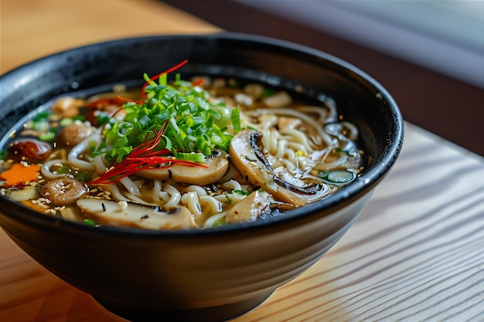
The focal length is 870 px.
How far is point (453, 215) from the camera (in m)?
0.44
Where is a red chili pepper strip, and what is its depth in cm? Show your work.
Pixel: (142, 160)
Edges: (88, 183), (204, 164)
Size in pixels = √((204 − 88)² + (183 − 164)²) = 118 px
True size ≈ 5.3 cm
Depth = focal length × true size / size in pixels = 870 × 5.3 / 118 = 39.1 cm
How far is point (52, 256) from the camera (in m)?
0.33
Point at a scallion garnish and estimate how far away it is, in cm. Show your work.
Pixel: (179, 116)
Edges: (103, 129), (238, 115)
Size in pixels = √((238 − 103)² + (129 − 115)²) = 136 px
True size ≈ 6.4 cm
Depth = focal length × true size / size in pixels = 870 × 6.4 / 136 = 40.9 cm
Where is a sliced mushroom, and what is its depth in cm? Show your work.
Pixel: (135, 215)
Edges: (78, 207), (194, 222)
Size in pixels = √((194 − 78)² + (222 − 207)²) = 117 px
True size ≈ 4.8 cm
Depth = focal length × true size / size in pixels = 870 × 4.8 / 117 = 35.7 cm
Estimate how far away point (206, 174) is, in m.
0.38
